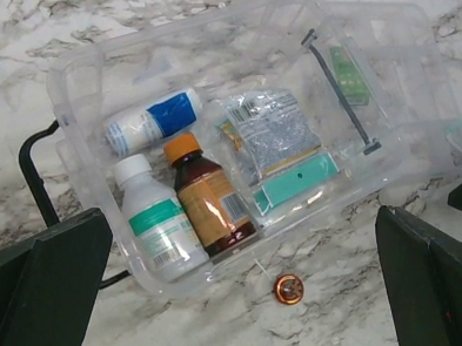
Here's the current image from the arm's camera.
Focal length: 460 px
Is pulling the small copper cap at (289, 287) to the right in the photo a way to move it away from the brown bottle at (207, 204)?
yes
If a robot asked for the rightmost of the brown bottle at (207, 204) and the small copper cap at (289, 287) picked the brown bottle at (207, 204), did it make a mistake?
yes
